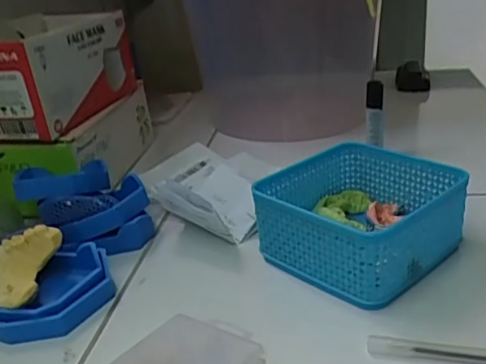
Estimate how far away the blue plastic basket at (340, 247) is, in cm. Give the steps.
Edge pixels: (256, 222), (464, 222)
True span ≈ 16.9 cm
Span in the image = 464 − 256 = 208 px
Focal length ≈ 540 px
Depth = focal length × true span / span in the image = 540 × 16.9 / 208 = 43.9 cm
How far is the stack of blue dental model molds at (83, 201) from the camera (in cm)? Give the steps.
Edge pixels: (16, 198), (148, 198)
True span ≈ 11.9 cm
Span in the image = 148 − 16 = 132 px
Depth = focal length × true span / span in the image = 540 × 11.9 / 132 = 48.7 cm
